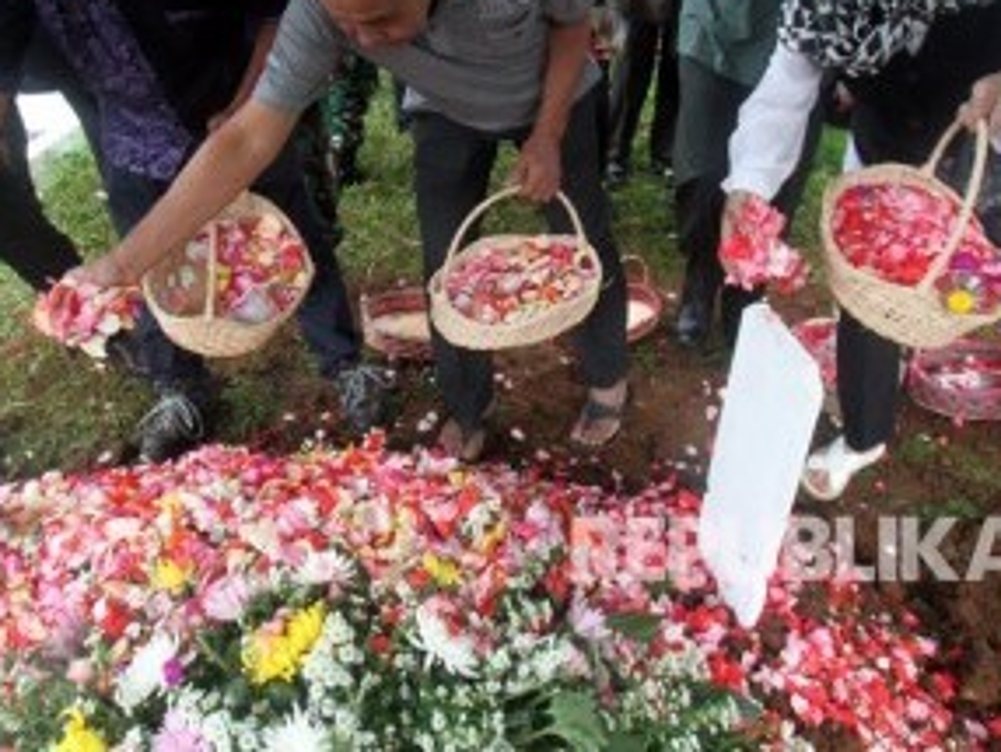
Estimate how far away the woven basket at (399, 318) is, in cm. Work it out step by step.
Endpoints: (395, 286), (395, 360)
Actual span ~ 27.3 cm
Span in pixels = 360 - 286 = 74 px
Focal length ~ 1010 px
Depth = focal length * actual span / span in pixels = 1010 * 27.3 / 74 = 372.6 cm
